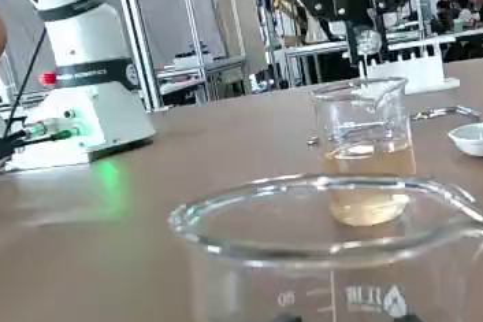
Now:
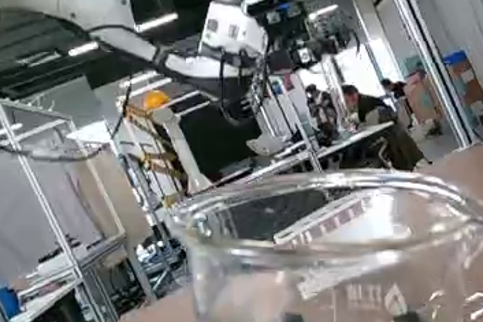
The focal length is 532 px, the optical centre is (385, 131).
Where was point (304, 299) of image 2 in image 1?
moved
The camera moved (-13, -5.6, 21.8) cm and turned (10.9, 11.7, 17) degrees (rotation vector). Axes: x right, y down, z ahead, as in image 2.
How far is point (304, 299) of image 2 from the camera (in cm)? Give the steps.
In image 1: it moved, so can't triangulate
Depth ≈ 11.2 cm
